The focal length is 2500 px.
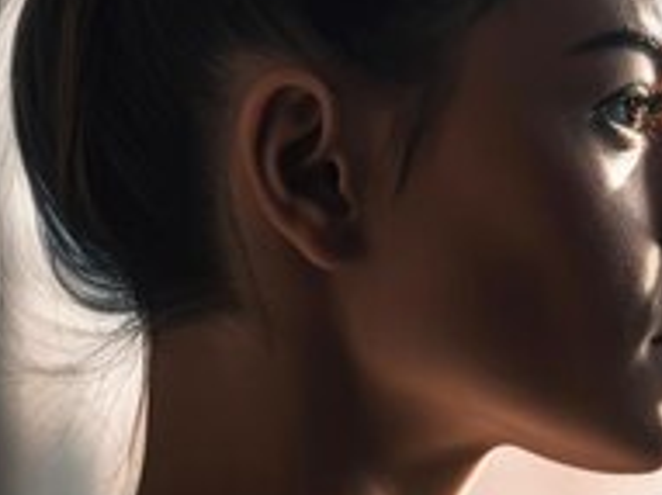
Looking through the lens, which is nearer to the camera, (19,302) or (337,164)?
(337,164)

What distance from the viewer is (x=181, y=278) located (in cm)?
82

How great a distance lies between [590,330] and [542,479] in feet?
10.3

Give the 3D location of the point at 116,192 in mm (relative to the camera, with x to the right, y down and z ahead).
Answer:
(-69, -18, 826)

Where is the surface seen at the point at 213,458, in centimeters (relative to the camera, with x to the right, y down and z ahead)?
(-4, 7, 80)

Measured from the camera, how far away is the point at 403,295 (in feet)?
2.59

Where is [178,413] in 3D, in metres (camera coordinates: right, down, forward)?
(-0.05, 0.05, 0.81)

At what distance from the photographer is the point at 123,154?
82cm

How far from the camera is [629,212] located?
0.79 meters

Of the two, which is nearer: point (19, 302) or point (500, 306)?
point (500, 306)

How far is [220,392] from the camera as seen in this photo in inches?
31.7

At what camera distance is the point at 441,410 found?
81cm

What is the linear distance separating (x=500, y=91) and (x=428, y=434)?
0.11 meters

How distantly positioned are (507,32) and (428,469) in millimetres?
147

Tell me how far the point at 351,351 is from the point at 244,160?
7 cm

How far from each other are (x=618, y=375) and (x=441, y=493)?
82 mm

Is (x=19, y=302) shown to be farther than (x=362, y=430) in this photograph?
Yes

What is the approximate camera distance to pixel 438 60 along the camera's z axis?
0.79m

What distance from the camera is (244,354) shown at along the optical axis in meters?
0.81

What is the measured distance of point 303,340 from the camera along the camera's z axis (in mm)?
803

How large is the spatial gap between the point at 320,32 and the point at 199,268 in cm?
9
